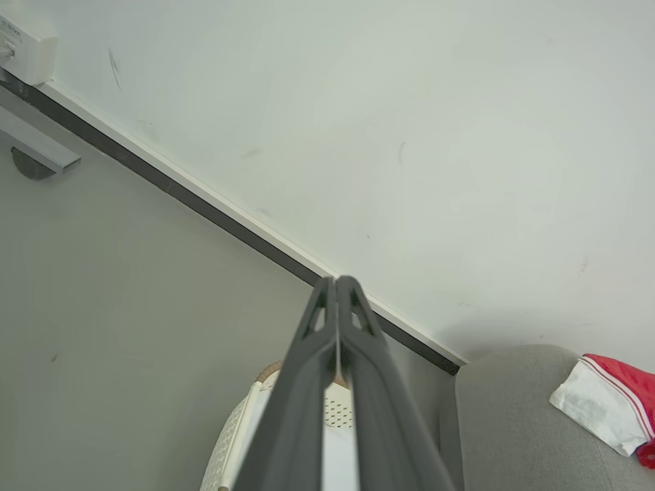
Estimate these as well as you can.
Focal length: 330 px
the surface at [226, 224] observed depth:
73.6 cm
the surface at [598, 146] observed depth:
51.9 cm
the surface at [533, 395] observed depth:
55.9 cm
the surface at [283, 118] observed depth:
58.6 cm
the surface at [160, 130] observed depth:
63.9 cm
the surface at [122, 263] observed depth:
56.1 cm
